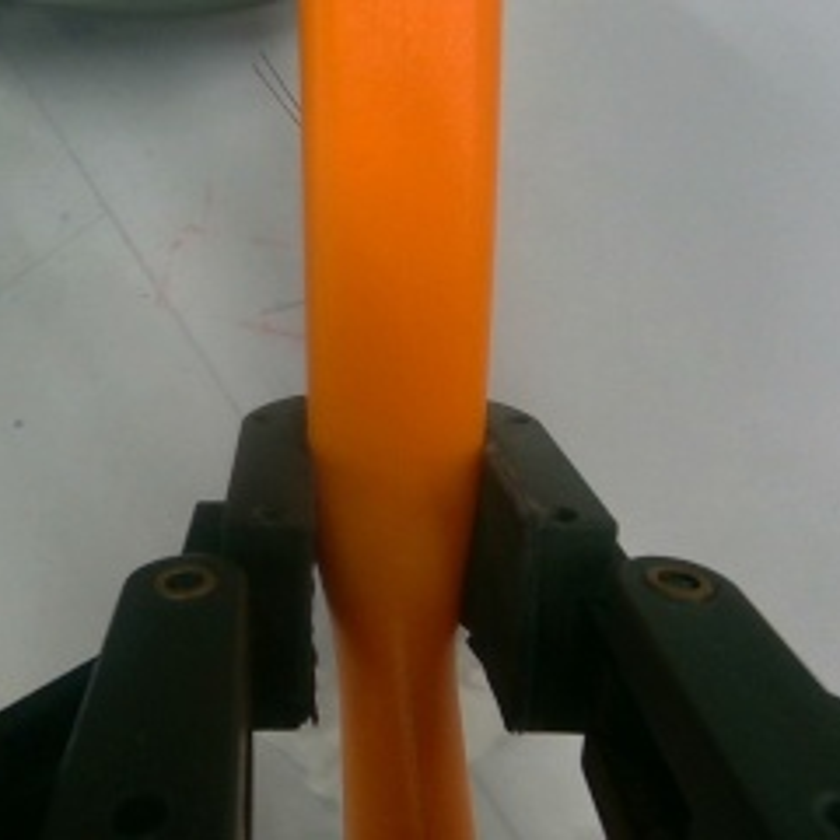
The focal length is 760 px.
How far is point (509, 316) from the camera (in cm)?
17.6
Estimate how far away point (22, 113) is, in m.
0.219
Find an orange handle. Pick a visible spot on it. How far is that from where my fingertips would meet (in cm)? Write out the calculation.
Where the fingertips would meet: at (376, 477), depth ≈ 11.2 cm
Orange handle: at (397, 54), depth ≈ 7.8 cm
Ahead = object depth - fingertip depth = 7.8 - 11.2 = -3.4 cm
Right of the fingertips ≈ -0.1 cm
Down from the fingertips ≈ -4.6 cm
Total distance = √(ahead² + right² + down²) = √((-3.4)² + (-0.1)² + (-4.6)²) = 5.7 cm
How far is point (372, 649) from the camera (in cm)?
9.4
